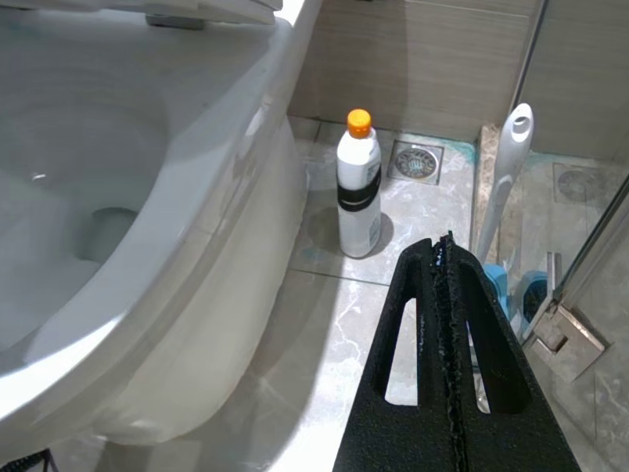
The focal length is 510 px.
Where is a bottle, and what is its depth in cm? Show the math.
Pixel: (359, 188)
Endpoints: (336, 183), (380, 183)
Size in the image = 380 − 336 = 44 px
Real size ≈ 6.1 cm
Depth = focal length × real size / size in the image = 510 × 6.1 / 44 = 70.7 cm
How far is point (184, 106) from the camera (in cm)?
45.1
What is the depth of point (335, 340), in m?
0.742
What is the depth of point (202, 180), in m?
0.405
